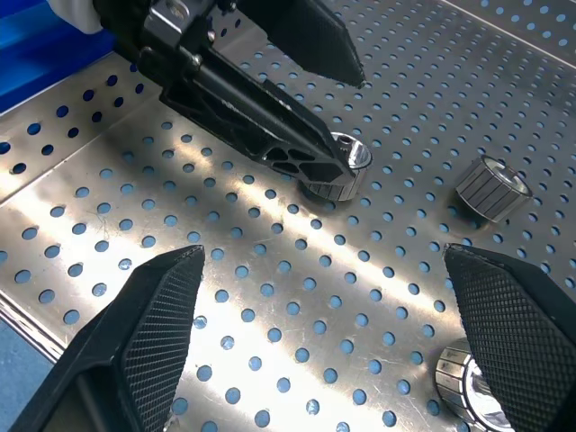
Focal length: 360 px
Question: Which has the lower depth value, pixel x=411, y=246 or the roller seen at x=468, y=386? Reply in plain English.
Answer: In the depth comparison of pixel x=411, y=246 and the roller seen at x=468, y=386, the closer one is the roller seen at x=468, y=386.

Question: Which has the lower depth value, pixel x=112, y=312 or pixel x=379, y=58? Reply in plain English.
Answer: In the depth comparison of pixel x=112, y=312 and pixel x=379, y=58, the closer one is pixel x=112, y=312.

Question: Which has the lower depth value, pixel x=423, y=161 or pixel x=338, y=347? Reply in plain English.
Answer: In the depth comparison of pixel x=423, y=161 and pixel x=338, y=347, the closer one is pixel x=338, y=347.

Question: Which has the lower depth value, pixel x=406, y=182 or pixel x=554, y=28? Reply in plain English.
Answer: In the depth comparison of pixel x=406, y=182 and pixel x=554, y=28, the closer one is pixel x=406, y=182.

